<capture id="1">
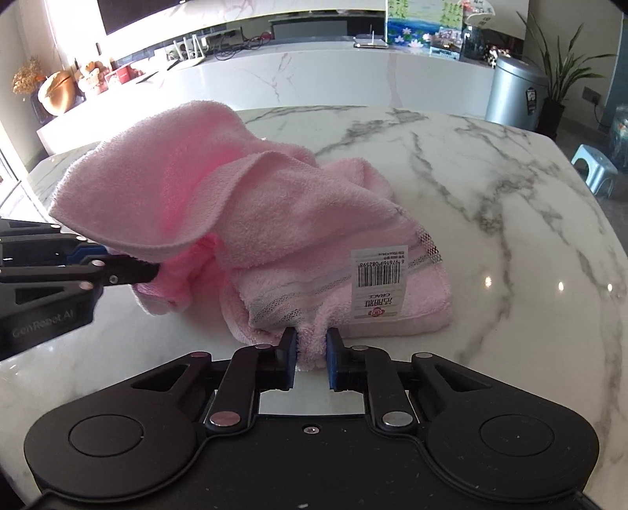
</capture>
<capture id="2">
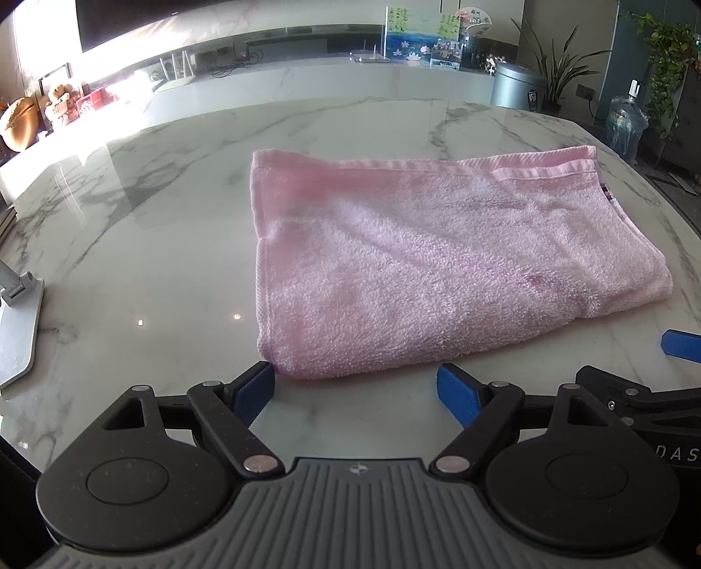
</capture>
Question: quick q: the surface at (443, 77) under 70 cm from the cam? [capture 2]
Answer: no

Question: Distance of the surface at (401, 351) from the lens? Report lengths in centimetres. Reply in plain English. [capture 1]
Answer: From the lens, the surface at (401, 351) is about 17.2 cm away.

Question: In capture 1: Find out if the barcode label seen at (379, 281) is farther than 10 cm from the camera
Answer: yes

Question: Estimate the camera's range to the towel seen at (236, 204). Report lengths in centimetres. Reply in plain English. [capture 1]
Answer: In camera coordinates, the towel seen at (236, 204) has a depth of 15.6 cm.

